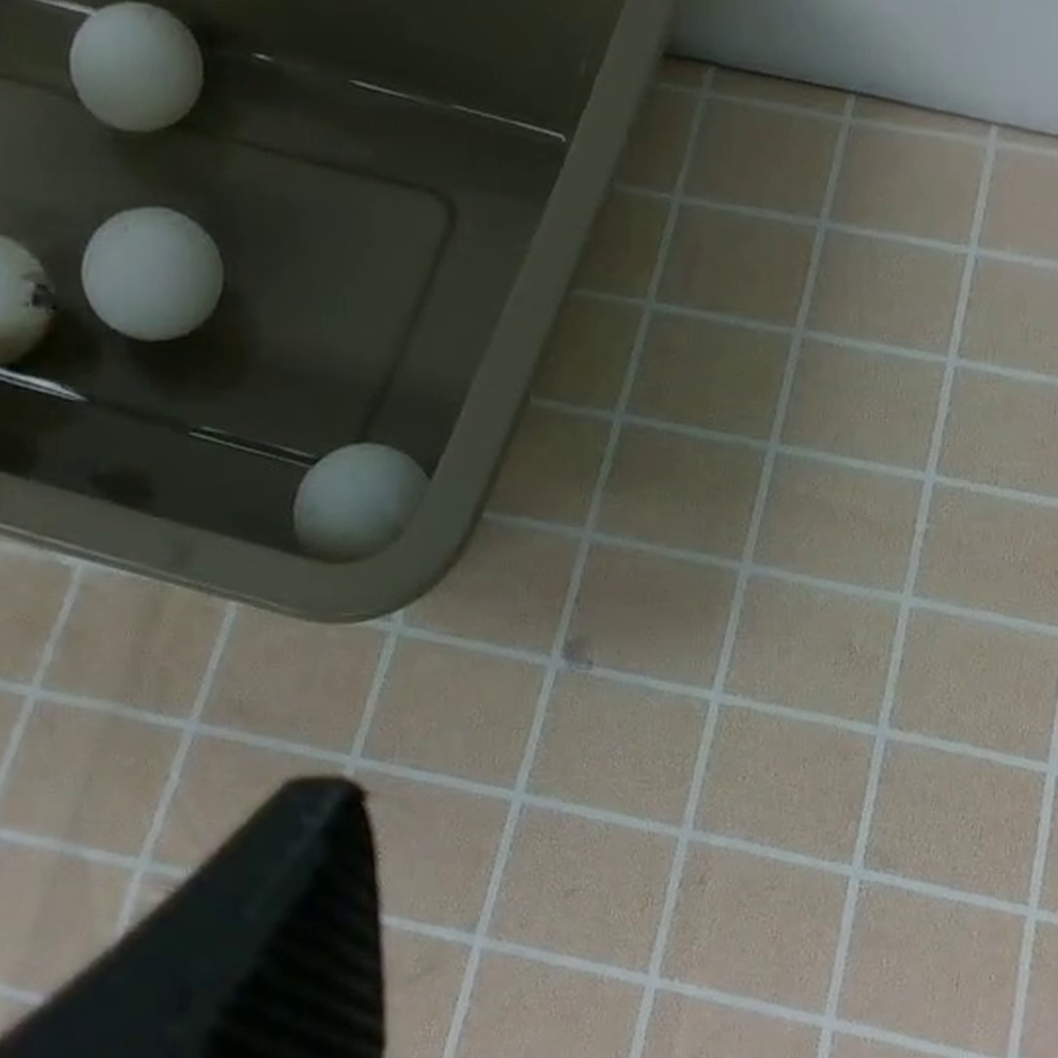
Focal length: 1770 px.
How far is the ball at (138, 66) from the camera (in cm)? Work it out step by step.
Physical size ~ 4.0 cm
Edge pixels: (69, 66), (202, 66)
Size in the image = 202 - 69 = 133 px
Depth = focal length * physical size / size in the image = 1770 * 4.0 / 133 = 53.2 cm
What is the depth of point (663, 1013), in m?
0.470
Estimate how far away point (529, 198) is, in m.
0.571
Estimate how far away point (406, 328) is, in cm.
55.4
